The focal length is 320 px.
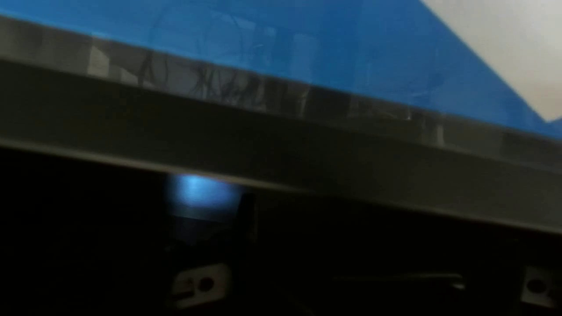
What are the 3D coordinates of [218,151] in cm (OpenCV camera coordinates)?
(-1.3, -0.2, 6.7)

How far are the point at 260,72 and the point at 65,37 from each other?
0.122 ft

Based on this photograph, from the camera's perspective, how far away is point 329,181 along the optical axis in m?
0.07

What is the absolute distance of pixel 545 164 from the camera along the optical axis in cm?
8.0

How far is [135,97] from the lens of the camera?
0.06m

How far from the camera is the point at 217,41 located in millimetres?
65

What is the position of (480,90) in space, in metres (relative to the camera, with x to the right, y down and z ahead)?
(0.047, -0.016, 0.076)

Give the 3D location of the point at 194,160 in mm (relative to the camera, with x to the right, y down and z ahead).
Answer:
(-18, 0, 67)

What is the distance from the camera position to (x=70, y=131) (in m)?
0.06

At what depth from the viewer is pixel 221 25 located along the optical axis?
0.214 ft

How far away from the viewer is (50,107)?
62 mm

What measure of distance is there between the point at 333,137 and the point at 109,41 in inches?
1.92

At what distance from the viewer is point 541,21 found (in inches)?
3.08

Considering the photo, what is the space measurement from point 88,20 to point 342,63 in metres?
0.05

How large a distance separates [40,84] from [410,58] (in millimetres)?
76

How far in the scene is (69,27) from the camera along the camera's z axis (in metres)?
0.06

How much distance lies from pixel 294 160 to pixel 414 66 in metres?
0.04
